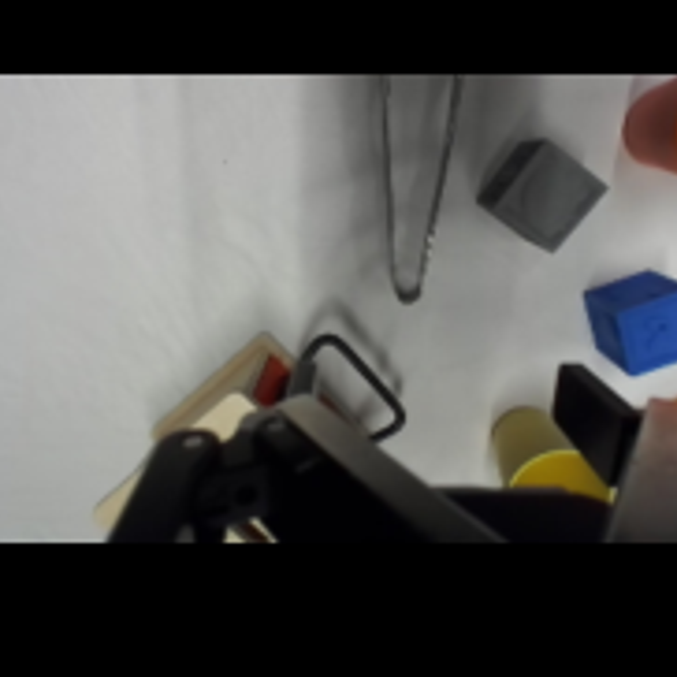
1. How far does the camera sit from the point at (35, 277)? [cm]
39.6
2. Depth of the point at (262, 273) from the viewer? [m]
0.389
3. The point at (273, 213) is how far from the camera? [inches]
14.6
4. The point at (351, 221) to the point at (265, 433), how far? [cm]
29.3
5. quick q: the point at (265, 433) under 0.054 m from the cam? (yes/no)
No.
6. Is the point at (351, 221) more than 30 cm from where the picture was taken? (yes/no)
Yes.
